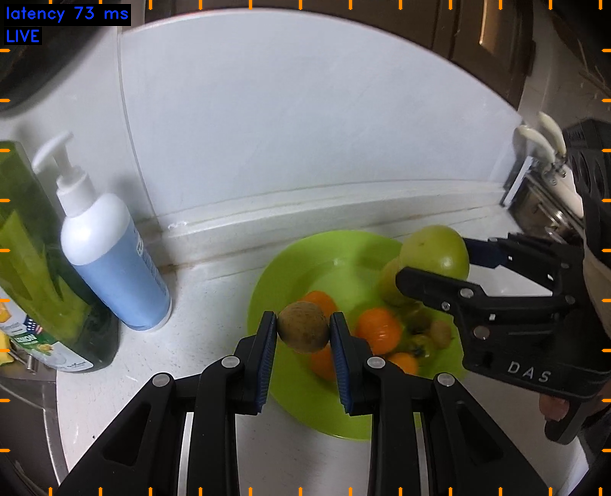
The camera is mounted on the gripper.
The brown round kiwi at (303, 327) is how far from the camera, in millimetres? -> Around 106 millimeters.
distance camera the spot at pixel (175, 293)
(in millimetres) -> Around 219 millimeters.
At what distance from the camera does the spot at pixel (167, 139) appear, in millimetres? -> Around 154 millimeters.
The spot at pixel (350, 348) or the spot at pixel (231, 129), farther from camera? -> The spot at pixel (231, 129).
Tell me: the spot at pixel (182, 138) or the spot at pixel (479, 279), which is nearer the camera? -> The spot at pixel (182, 138).
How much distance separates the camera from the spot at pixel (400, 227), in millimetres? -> Around 322 millimeters.
